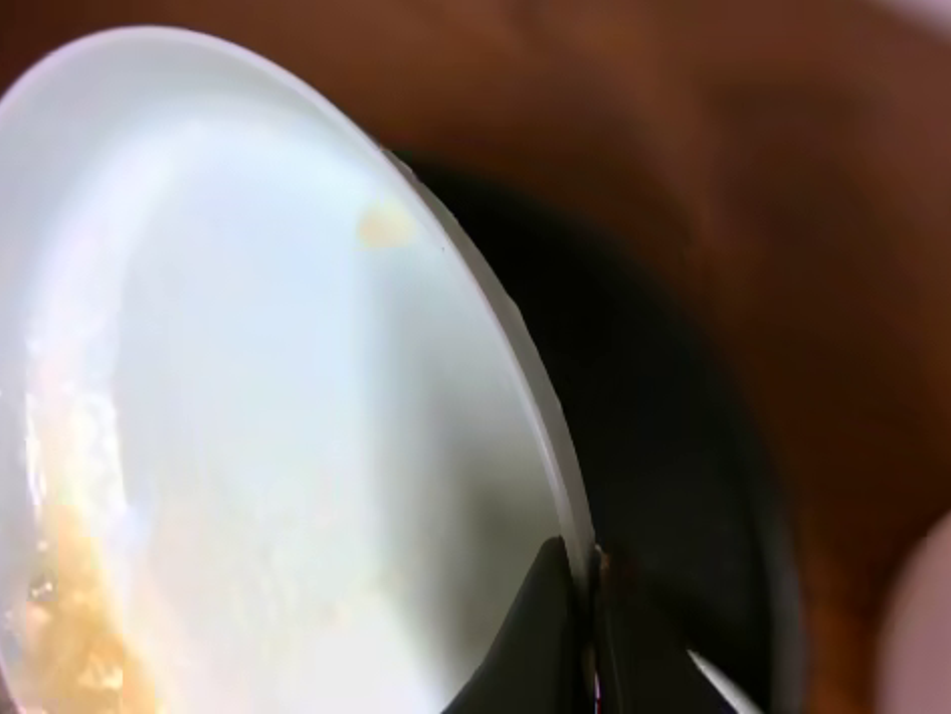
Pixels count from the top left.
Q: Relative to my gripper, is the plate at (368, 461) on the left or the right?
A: Should be left.
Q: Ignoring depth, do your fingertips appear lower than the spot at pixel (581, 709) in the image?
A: No.
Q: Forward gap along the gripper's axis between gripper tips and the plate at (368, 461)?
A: 1.4 cm from the fingertips.
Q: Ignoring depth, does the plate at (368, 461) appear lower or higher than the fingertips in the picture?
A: In the picture, the plate at (368, 461) appears higher than the fingertips.
